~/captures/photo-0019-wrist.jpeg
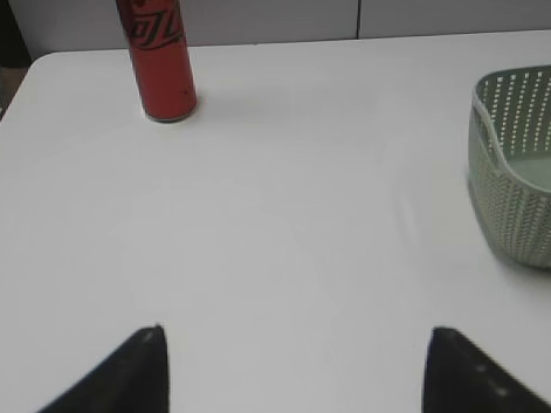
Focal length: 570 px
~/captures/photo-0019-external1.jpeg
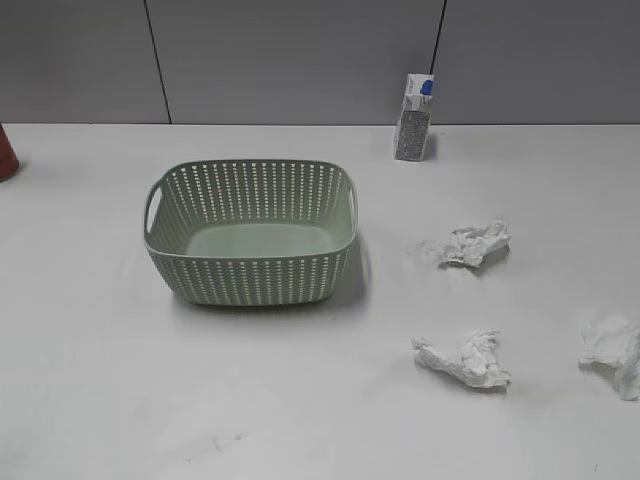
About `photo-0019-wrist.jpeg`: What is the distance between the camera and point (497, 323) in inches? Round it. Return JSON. {"value_in": 16}
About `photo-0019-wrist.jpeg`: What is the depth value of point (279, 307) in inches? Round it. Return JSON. {"value_in": 17}
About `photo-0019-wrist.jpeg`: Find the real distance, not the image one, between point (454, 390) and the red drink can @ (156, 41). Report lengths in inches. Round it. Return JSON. {"value_in": 19}
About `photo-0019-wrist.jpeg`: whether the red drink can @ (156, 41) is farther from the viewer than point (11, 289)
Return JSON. {"value": true}
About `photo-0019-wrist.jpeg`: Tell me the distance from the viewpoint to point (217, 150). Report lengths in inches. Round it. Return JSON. {"value_in": 22}
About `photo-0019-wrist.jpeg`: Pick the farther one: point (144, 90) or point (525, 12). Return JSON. {"value": "point (525, 12)"}
